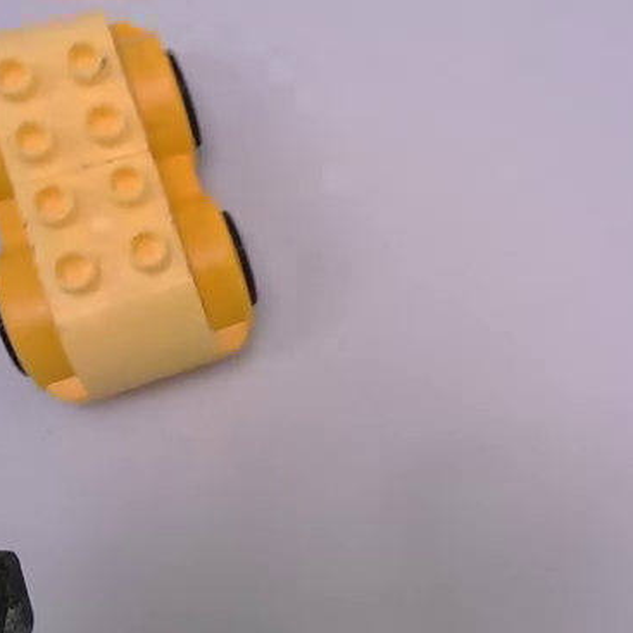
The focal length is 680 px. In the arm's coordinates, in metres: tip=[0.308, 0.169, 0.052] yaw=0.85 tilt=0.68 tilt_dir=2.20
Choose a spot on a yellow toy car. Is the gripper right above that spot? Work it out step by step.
Yellow toy car: pixel (107, 230)
Going straight down, the gripper lands at: (303, 538)
Offset right in the image ≈ -0.048 m
Offset up in the image ≈ 0.071 m
Image right, in the arm's axes = (cos(yaw), sin(yaw)) = (cos(0.85), sin(0.85)) = (0.660, 0.751)
Image up, in the arm's axes = (-sin(yaw), cos(yaw)) = (-0.751, 0.660)
Move = offset right · image right + offset up · image up = -0.048 · (0.660, 0.751) + 0.071 · (-0.751, 0.660) = (-0.085, 0.011) m
Goal = tip + move = (0.308, 0.169) + (-0.085, 0.011) = (0.223, 0.180) m
Distance to move = √((-0.085)² + 0.011²) = 0.086 m
Lined up (within 0.02 m)? 0.086 ≥ 0.02, so no
